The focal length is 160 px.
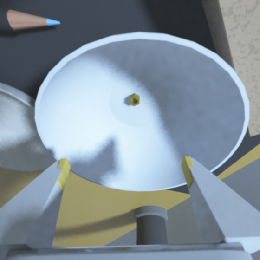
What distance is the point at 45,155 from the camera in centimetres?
24.8

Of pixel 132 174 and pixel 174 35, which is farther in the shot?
pixel 132 174

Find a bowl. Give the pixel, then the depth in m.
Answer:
[149,130], 0.228 m

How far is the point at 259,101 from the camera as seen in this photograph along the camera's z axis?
151 mm

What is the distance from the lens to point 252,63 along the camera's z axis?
12.8 cm

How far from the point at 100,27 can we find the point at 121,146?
5.72 inches

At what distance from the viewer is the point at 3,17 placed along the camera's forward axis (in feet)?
0.440

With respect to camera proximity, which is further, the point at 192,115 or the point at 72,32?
the point at 192,115

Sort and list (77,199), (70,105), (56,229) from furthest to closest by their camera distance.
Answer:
1. (56,229)
2. (77,199)
3. (70,105)

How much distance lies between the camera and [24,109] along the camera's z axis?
215 mm

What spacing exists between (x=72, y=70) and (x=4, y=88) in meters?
0.075

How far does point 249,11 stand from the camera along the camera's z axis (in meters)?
0.106

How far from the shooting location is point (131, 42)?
0.122m

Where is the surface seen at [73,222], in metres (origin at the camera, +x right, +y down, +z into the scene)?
(-0.183, 0.300, 0.526)

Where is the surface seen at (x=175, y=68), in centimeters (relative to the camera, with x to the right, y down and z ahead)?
(4.4, -6.0, 15.9)

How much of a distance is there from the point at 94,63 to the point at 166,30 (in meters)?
0.074

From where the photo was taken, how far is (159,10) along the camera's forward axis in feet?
0.460

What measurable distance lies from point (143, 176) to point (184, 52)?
6.32 inches

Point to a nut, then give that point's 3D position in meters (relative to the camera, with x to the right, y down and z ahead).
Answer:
(134, 96), at (0.005, -0.038, 0.187)
